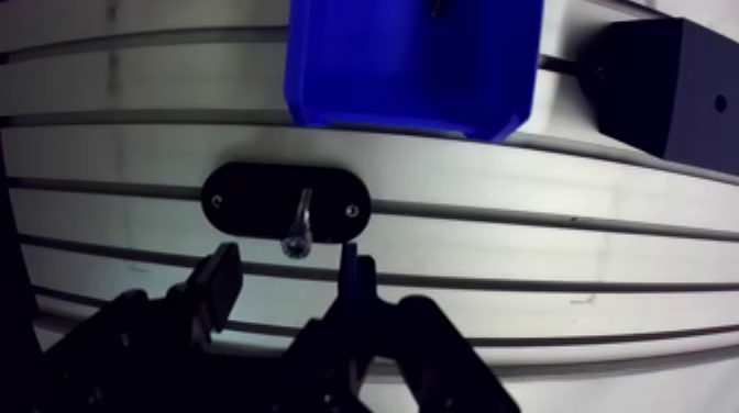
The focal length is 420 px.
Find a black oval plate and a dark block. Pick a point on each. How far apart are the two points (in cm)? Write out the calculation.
Black oval plate: at (250, 196), depth ≈ 24.4 cm
Dark block: at (658, 76), depth ≈ 17.0 cm
Gap in the image plane ≈ 22.8 cm
Depth gap = 24.4 − 17.0 = 7.4 cm
Straight-line distance = √(gap in the image plane² + depth gap²) = √(22.8² + 7.4²) = 24.0 cm
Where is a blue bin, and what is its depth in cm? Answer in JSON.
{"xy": [406, 64], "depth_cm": 22.4}
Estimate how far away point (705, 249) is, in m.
0.268
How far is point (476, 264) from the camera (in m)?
0.271
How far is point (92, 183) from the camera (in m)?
0.256
